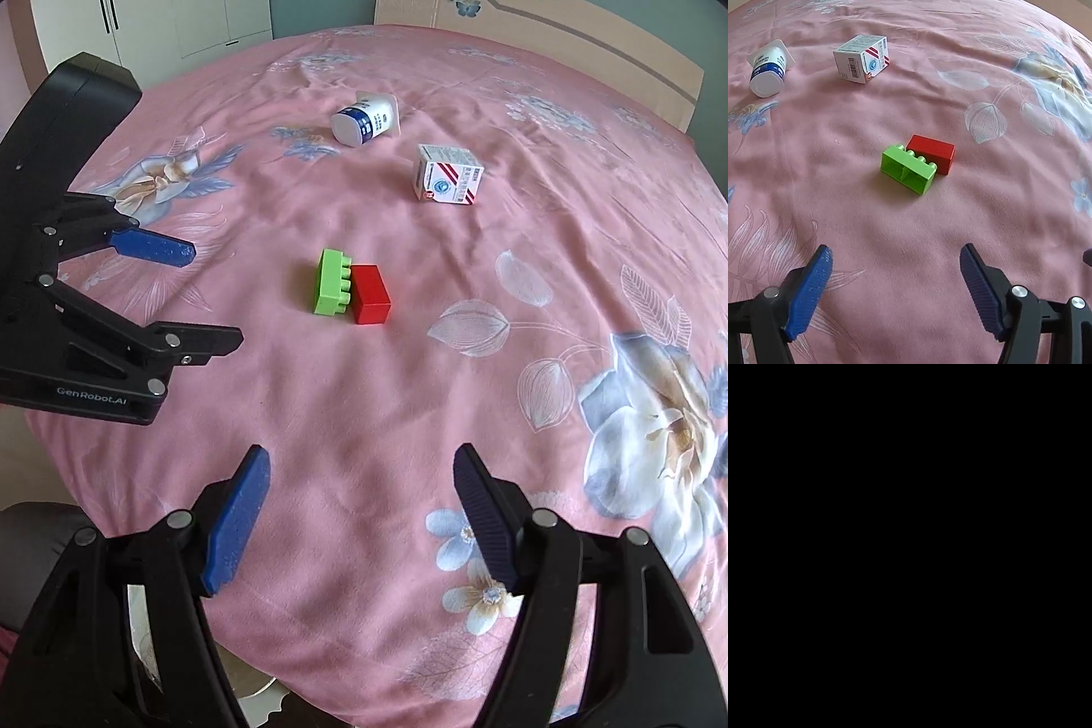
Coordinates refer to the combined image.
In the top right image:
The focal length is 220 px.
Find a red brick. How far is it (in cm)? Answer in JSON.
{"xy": [933, 152], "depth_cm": 18.1}
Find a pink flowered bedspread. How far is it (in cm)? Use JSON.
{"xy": [859, 248], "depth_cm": 16.3}
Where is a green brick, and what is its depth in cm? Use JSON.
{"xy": [908, 168], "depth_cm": 17.1}
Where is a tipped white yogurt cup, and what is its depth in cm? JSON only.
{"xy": [767, 70], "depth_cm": 21.2}
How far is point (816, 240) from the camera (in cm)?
16.6
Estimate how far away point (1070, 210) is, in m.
0.158
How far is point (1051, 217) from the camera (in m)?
0.158
